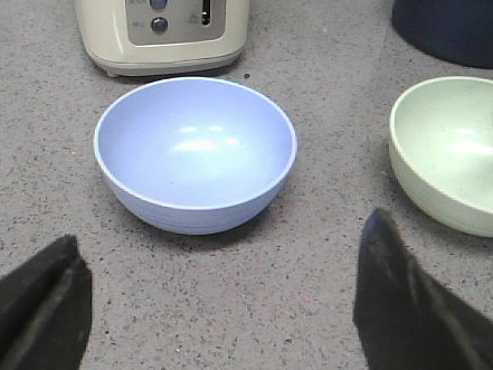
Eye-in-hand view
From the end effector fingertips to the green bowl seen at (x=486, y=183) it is 35.6 cm.
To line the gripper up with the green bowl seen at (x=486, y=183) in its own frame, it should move 19.4 cm to the right and 9.2 cm down.
